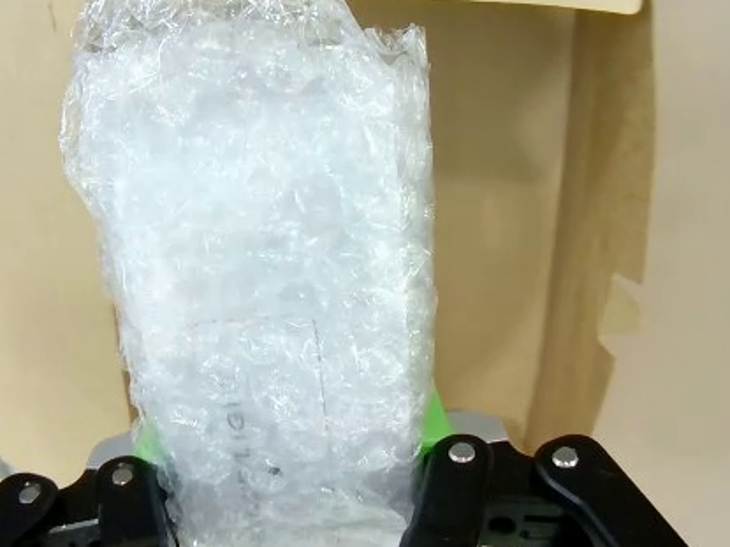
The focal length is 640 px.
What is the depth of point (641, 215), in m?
0.20
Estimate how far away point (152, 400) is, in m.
0.10
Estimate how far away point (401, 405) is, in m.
0.10
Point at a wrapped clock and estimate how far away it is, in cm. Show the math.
Pixel: (259, 211)
Opposite edges: (101, 246), (431, 228)
Apparent size = √((431 - 101)² + (246 - 228)²) = 330 px
True size ≈ 5.1 cm
Depth = focal length × true size / apparent size = 640 × 5.1 / 330 = 9.9 cm
